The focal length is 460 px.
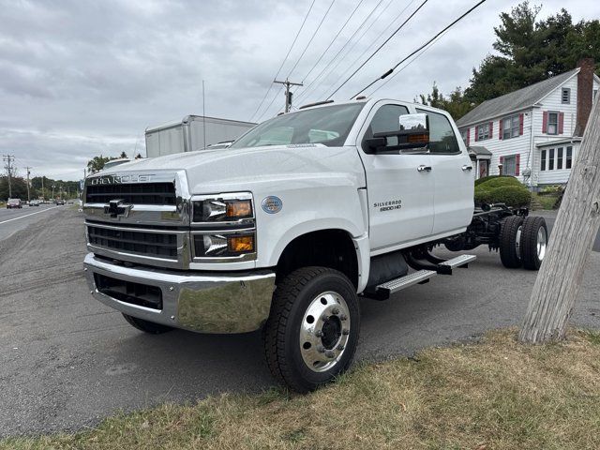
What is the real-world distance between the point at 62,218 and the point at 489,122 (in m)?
29.1

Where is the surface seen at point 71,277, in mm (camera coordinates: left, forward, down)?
(3631, 7348, 842)

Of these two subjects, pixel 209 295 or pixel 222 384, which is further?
pixel 222 384

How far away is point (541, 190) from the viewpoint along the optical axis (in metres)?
27.7

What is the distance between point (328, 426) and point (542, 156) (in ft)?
103

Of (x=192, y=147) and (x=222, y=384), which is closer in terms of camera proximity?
(x=222, y=384)

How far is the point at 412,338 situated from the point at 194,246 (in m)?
2.33

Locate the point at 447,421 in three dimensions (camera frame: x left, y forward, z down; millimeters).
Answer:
(-848, 2652, 1128)

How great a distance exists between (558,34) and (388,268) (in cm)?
5250

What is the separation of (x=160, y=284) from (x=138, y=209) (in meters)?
0.54

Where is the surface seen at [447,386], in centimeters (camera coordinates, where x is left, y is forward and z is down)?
(-97, 304, 106)

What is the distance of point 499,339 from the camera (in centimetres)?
386

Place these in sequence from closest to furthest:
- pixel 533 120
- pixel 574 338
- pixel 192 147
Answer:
1. pixel 574 338
2. pixel 192 147
3. pixel 533 120

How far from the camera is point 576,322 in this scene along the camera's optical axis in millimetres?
4430

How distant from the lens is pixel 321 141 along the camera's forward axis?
12.5 feet

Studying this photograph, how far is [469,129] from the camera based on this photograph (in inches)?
1460

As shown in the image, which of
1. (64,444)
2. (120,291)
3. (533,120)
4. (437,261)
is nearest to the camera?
(64,444)

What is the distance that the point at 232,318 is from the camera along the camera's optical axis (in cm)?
267

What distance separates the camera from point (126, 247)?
316cm

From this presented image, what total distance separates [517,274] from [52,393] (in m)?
5.93

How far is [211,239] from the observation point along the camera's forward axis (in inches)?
104

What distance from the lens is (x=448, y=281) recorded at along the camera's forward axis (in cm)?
636

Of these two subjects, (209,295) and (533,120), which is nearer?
(209,295)
